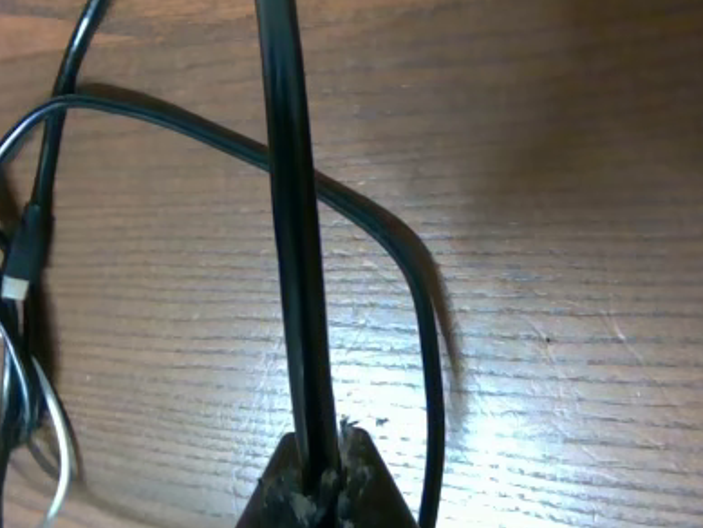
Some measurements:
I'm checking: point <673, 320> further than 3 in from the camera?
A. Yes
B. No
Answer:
A.
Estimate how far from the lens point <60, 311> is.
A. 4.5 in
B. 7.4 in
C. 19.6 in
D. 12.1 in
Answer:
B.
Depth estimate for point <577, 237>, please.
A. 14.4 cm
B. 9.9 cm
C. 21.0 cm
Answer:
A.
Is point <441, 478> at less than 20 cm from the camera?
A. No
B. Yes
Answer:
B.
